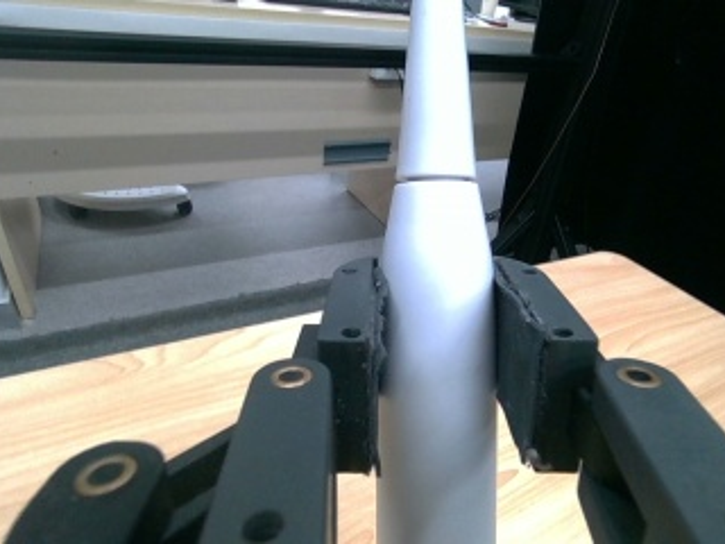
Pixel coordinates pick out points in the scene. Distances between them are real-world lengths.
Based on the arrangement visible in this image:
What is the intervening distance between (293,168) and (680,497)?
1.351 m

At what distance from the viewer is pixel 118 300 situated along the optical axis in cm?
129.0

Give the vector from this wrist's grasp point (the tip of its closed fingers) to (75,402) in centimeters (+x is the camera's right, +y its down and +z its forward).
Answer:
(-19.0, 7.3, 19.5)

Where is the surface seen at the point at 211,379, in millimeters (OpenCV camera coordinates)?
(-101, 72, 333)

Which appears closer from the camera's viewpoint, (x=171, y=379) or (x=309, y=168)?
(x=171, y=379)

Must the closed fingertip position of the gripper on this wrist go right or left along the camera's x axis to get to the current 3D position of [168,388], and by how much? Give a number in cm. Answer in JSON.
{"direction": "left", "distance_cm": 14.0}

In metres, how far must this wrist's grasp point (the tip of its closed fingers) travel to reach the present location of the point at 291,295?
1.289

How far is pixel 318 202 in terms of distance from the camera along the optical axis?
6.276 feet

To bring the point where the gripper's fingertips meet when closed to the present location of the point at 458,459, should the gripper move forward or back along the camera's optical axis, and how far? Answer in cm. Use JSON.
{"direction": "back", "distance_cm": 2.7}

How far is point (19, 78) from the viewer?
983 mm

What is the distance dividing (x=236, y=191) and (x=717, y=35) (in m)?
1.542

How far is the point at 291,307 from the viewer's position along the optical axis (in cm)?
133.8

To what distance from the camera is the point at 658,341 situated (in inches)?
16.22

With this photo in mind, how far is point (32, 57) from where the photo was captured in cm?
73.0

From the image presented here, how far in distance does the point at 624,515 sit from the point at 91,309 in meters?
1.388

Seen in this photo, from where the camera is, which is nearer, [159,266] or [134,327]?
[134,327]

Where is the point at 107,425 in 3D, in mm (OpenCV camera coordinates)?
(-150, 90, 295)

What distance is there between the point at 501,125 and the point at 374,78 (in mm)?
471

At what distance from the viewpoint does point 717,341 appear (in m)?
0.420

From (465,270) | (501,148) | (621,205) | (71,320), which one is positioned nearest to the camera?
(465,270)

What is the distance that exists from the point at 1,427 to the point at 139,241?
135.7 cm

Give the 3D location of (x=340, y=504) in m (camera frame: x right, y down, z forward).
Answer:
(-0.011, 0.125, 0.264)

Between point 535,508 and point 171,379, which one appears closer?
point 535,508

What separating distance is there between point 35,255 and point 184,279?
1.340 ft

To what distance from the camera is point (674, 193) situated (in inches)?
45.36

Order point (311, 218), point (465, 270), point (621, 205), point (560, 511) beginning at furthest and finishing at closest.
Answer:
point (311, 218), point (621, 205), point (560, 511), point (465, 270)

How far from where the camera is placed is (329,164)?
1.389m
